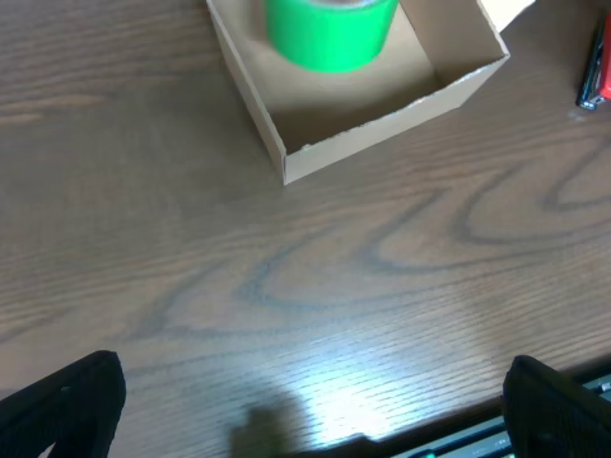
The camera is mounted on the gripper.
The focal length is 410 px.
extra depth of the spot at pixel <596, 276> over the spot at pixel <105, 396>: 30.4 centimeters
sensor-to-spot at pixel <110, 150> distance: 38.9 centimeters
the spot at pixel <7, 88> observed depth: 39.3 centimeters
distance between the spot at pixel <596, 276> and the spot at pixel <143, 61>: 48.7 centimeters
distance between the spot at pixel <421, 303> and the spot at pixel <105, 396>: 33.3 centimeters
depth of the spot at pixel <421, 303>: 38.4 centimeters
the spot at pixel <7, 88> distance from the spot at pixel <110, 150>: 11.6 centimeters
